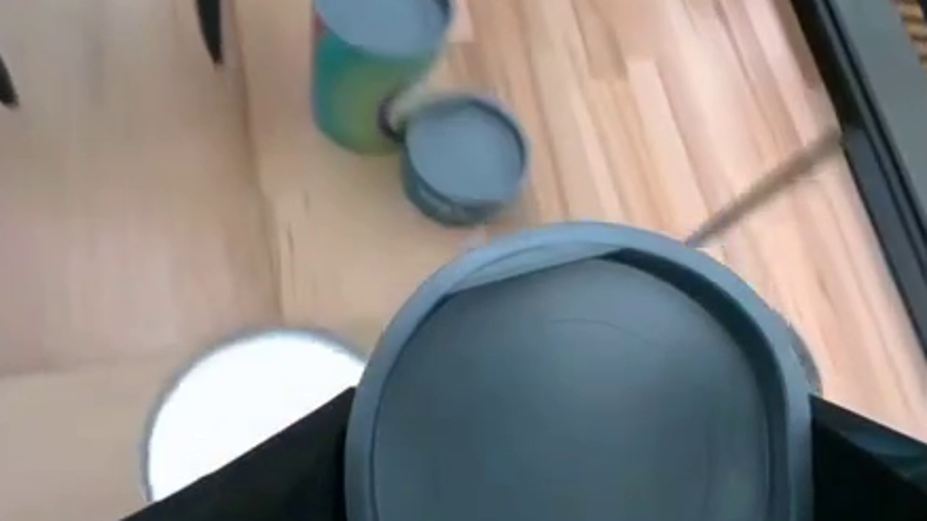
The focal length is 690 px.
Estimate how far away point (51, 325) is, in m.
0.30
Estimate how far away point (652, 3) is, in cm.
47.2
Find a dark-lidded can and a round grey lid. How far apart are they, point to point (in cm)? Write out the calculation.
Dark-lidded can: pixel (384, 5), depth ≈ 31.7 cm
Round grey lid: pixel (576, 466), depth ≈ 9.8 cm
Offset in the image plane ≈ 17.3 cm
Depth offset = 31.7 − 9.8 = 21.9 cm
Distance = √(offset in the image plane² + depth offset²) = √(17.3² + 21.9²) = 27.9 cm
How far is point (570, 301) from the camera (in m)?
0.10
